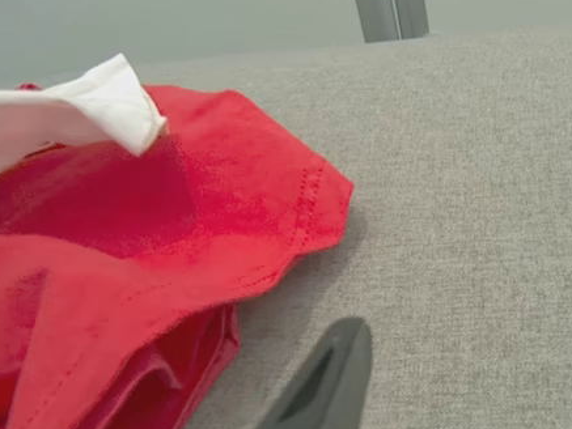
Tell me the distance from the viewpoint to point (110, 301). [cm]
It's roughly 16.6 centimetres from the lens.

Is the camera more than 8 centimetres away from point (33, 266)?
Yes.

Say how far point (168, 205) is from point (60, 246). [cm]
They're about 4.8 centimetres apart.

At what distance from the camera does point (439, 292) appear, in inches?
Looks like 7.6 inches.

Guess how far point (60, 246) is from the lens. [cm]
I'd estimate 19.2 centimetres.

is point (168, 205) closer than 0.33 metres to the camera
Yes.

